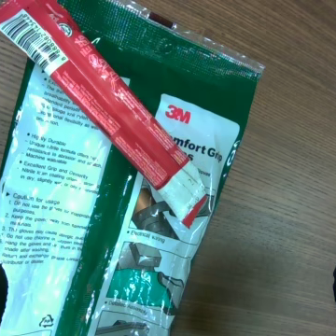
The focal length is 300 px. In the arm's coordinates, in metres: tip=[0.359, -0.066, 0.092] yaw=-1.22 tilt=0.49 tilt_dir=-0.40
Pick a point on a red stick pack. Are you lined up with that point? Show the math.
Red stick pack: at (88, 75)
Where the gripper would land: (122, 208)
Offset right in the picture ≈ -0.019 m
Offset up in the picture ≈ 0.075 m
Picture right, in the arm's axes = (cos(yaw), sin(yaw)) = (cos(-1.22), sin(-1.22)) = (0.344, -0.939)
Picture up, in the arm's axes = (-sin(yaw), cos(yaw)) = (0.939, 0.344)
Move = offset right × picture right + offset up × picture up = -0.019 × (0.344, -0.939) + 0.075 × (0.939, 0.344) = (0.064, 0.044) m
New position = tip + move = (0.359, -0.066) + (0.064, 0.044) = (0.423, -0.022) m
Distance to move = √(0.064² + 0.044²) = 0.078 m
Lined up (within 0.02 m)? 0.078 ≥ 0.02, so no
